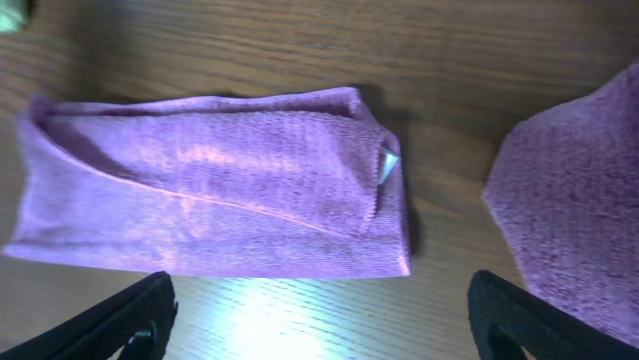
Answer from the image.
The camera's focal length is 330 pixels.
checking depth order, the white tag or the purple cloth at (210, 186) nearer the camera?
the white tag
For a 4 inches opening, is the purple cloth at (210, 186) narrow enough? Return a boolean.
false
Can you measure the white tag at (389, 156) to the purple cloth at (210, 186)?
4.6 inches
